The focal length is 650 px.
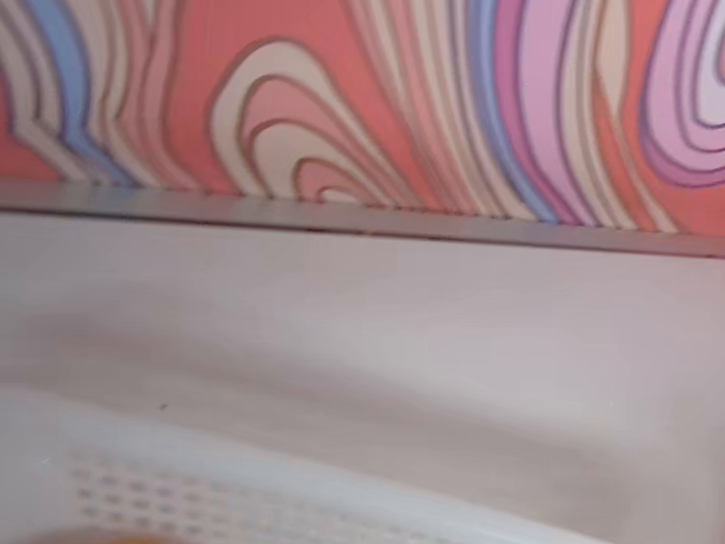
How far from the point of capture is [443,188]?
1.680 ft

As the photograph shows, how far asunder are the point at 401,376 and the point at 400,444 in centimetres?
4.5

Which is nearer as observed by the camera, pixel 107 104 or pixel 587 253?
pixel 107 104

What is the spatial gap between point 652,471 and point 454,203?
24.6 centimetres

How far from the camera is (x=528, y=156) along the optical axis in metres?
0.487

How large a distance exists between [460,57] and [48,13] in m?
0.210

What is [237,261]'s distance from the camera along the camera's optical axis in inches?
18.62

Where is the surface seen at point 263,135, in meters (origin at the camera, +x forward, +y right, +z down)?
(0.477, -0.055, -0.079)

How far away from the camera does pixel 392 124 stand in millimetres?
470

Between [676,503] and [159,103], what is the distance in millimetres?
400

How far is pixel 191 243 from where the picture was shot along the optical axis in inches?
18.79

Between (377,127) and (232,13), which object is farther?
(377,127)

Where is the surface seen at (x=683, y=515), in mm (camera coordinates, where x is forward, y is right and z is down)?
(388, 212, 153)

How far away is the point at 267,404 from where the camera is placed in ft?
1.372

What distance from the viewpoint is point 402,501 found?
0.288 m

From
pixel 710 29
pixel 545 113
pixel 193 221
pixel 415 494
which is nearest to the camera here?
pixel 415 494

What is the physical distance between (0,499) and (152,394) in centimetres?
10.6

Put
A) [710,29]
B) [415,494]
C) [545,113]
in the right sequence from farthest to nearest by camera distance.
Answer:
[545,113] → [710,29] → [415,494]

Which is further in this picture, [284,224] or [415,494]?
[284,224]

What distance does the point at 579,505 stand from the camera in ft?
1.277

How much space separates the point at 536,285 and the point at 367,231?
128 millimetres

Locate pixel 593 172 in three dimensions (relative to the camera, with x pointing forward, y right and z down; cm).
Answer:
(50.0, 17.9, -7.7)

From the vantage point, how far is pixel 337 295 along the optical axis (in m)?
0.464
